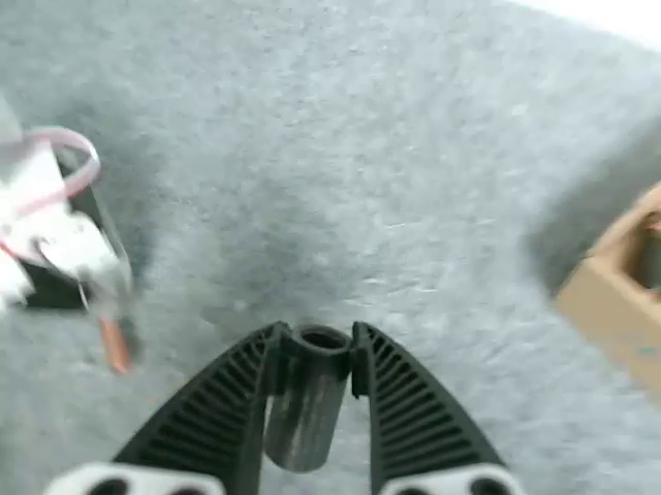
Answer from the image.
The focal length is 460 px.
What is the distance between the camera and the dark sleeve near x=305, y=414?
roughly 11.9 centimeters
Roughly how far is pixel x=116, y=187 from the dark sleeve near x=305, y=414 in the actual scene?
roughly 25.4 centimeters
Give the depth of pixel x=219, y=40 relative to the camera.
roughly 39.3 centimeters
